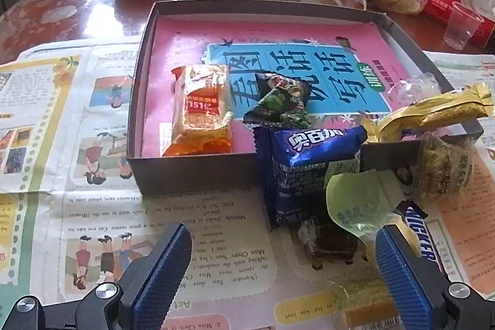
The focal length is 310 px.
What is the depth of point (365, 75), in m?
0.32
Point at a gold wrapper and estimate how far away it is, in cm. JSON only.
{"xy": [456, 106], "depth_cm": 21.6}
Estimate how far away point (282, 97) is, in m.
0.23
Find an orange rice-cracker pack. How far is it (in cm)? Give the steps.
Position in the image: (202, 102)
Edges: (173, 109), (232, 112)
Apparent size = sqrt((232 - 173)^2 + (112 - 109)^2) = 59 px
Actual size: about 4.3 cm
Depth = focal length * actual size / apparent size = 310 * 4.3 / 59 = 22.6 cm
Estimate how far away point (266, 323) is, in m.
0.16
